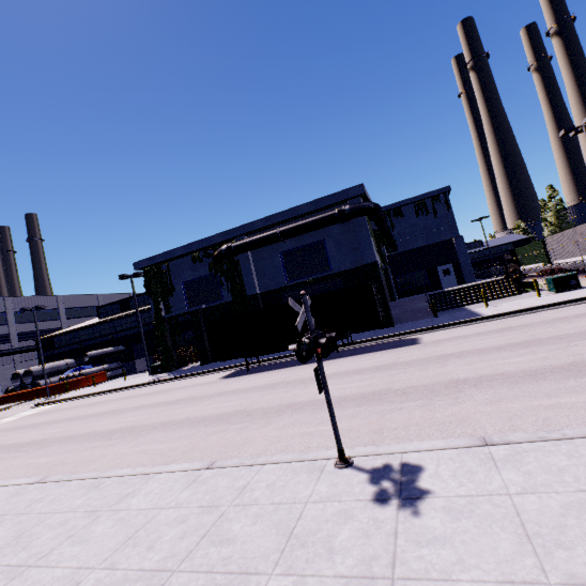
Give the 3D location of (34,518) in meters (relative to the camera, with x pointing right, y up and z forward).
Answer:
(-4.80, -4.17, 6.48)

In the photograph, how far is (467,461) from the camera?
16.1 ft

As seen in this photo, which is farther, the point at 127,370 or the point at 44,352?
the point at 44,352

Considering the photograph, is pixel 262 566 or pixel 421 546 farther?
pixel 262 566

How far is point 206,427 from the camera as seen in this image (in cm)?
1093

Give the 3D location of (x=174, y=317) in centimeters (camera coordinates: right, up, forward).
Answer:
(-1164, -230, 3375)

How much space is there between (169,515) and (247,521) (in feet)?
4.85

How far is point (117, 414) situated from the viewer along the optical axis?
17.2m

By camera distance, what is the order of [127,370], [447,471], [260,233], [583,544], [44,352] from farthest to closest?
[44,352]
[127,370]
[260,233]
[447,471]
[583,544]

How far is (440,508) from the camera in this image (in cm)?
406

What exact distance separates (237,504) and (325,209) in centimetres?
2371

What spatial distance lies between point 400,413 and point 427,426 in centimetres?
109

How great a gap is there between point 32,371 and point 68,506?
44.1 meters

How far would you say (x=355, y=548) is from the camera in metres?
3.75

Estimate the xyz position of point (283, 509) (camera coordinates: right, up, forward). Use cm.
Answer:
(-13, -296, 480)

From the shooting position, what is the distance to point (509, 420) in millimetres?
6438

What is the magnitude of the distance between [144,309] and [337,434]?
4328 cm

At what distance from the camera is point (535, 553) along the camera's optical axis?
3.15 metres

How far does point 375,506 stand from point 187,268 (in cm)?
2934

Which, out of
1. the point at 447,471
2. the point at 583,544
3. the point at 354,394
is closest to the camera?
the point at 583,544

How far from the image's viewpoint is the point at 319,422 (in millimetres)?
8819

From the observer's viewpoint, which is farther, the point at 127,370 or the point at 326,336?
the point at 127,370

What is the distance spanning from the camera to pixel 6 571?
490cm
